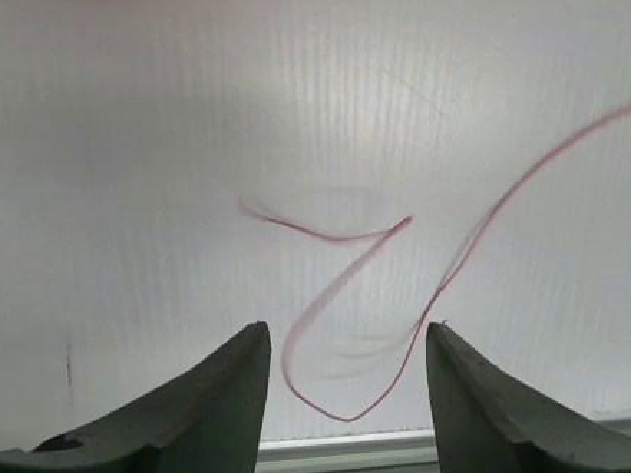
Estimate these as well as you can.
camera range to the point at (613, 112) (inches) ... 10.1
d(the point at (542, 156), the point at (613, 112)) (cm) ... 3.9
